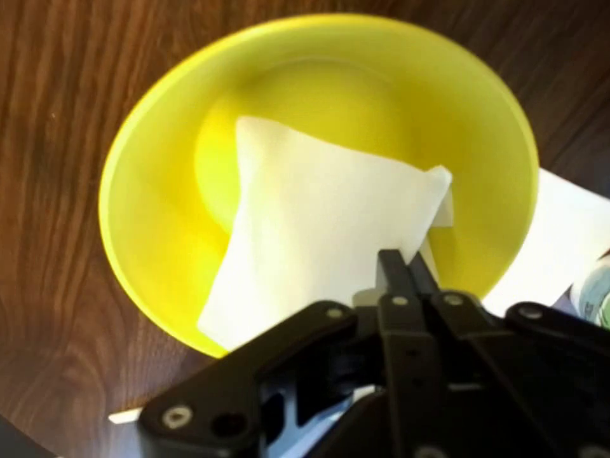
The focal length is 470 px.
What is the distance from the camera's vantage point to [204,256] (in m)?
0.244

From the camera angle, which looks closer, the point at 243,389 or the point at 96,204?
the point at 243,389

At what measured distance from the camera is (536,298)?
12.79 inches

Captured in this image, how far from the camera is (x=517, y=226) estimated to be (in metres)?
0.198

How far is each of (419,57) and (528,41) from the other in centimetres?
8.4

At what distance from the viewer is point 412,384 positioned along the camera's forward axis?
0.086m

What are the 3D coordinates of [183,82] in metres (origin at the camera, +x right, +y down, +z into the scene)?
(-0.040, -0.048, 0.153)

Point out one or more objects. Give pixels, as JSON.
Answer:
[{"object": "soft white paper tissue", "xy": [323, 216]}]

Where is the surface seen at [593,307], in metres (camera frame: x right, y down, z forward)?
(0.185, 0.050, 0.296)

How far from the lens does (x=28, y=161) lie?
0.756ft

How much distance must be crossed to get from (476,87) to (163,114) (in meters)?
0.111

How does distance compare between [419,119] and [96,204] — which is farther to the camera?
[96,204]

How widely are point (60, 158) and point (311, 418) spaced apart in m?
0.187

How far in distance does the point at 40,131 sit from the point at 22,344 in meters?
0.160

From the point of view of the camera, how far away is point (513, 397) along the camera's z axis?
84mm

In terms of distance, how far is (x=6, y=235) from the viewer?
255mm

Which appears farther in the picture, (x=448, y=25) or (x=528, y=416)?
(x=448, y=25)

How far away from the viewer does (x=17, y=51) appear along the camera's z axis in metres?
0.200
